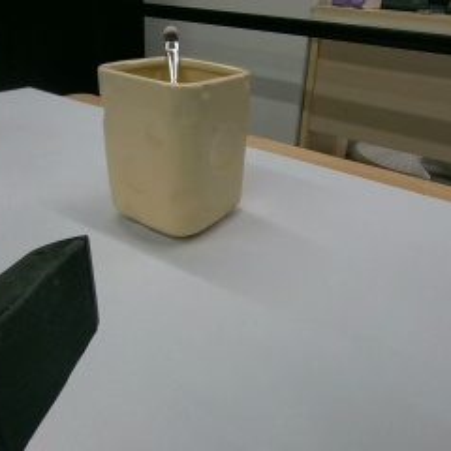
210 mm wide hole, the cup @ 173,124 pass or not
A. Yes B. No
A.
